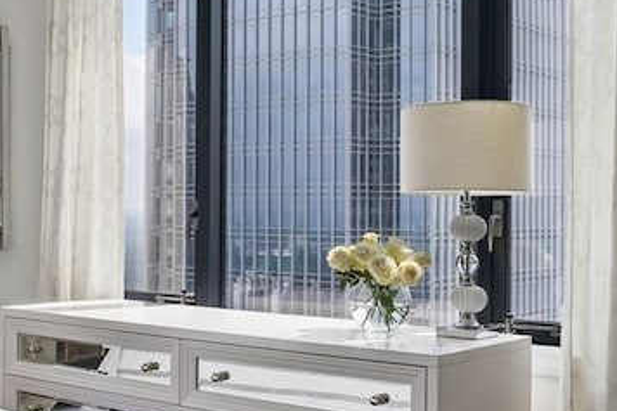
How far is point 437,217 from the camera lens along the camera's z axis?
3542mm

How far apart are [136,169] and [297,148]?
837 millimetres

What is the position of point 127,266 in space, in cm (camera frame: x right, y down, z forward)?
(-79, 26, 443)

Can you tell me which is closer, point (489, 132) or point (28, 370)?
point (489, 132)

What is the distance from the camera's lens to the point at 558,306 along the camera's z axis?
3.26m

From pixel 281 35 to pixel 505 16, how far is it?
37.8 inches

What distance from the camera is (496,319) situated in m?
3.34

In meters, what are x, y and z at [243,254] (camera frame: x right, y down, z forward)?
(-0.26, 0.19, 4.09)

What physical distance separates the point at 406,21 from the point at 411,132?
863mm

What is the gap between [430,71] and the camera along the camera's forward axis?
3568 millimetres

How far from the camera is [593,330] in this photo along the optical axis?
2882mm

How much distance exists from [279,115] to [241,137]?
0.21 metres

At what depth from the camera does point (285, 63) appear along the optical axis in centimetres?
398

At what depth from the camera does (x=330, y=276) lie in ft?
12.6

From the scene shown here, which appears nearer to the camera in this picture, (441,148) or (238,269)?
(441,148)

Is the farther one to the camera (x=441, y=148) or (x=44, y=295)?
(x=44, y=295)

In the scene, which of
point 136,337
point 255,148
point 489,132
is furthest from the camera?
point 255,148

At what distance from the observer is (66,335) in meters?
3.58

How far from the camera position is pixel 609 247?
2.84 meters

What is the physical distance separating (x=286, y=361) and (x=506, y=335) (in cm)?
66

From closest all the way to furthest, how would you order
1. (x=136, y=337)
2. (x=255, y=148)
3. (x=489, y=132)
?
(x=489, y=132), (x=136, y=337), (x=255, y=148)

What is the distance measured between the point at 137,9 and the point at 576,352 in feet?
8.13

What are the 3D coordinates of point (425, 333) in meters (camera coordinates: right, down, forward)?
(0.35, 0.39, 3.09)
